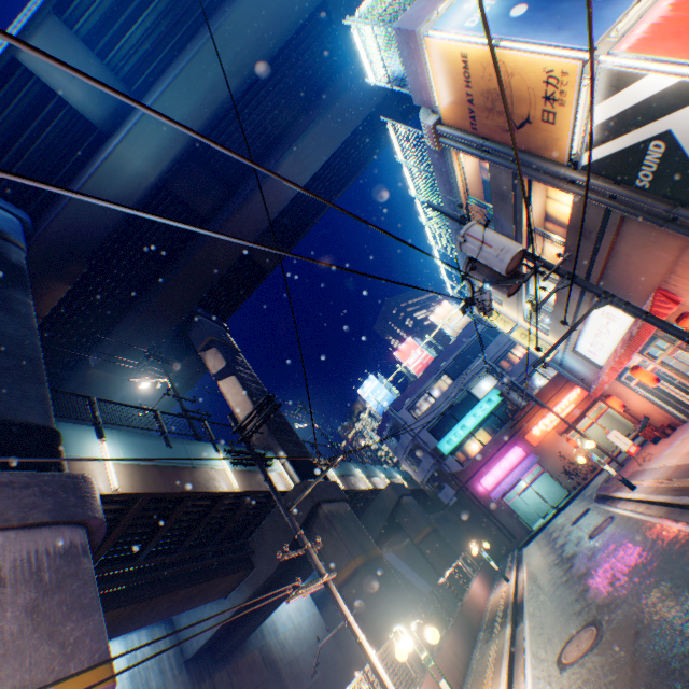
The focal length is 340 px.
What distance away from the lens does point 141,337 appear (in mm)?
23891

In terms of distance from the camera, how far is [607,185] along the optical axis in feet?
27.5

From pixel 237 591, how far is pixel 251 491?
578 centimetres

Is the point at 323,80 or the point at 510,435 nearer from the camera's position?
the point at 323,80

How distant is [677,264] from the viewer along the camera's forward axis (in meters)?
9.04

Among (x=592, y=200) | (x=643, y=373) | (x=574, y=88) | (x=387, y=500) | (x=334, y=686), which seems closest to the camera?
(x=574, y=88)

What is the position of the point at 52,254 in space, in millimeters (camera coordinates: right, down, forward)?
(-15259, -4693, 17984)

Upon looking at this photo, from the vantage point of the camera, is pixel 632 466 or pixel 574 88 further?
pixel 632 466

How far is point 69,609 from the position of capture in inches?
248

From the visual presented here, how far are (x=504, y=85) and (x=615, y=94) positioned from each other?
8.60 ft

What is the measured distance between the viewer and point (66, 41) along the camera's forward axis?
1491cm

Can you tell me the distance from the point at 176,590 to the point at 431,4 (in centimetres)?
2069

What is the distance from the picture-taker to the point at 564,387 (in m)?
29.8

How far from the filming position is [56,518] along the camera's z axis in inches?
287

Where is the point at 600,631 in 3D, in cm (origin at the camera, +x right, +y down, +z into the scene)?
(547, 614, 737)

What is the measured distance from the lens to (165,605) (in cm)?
1298

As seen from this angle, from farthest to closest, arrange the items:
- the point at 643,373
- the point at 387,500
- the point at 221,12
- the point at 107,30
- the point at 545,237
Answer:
the point at 387,500 → the point at 221,12 → the point at 107,30 → the point at 643,373 → the point at 545,237

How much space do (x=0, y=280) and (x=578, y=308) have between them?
72.6 ft

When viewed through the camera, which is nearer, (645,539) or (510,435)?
(645,539)

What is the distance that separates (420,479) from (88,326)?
101 feet

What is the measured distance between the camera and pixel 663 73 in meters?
5.97

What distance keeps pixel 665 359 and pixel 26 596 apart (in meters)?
23.2

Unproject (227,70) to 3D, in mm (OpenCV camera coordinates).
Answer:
(-6002, -14080, 17703)
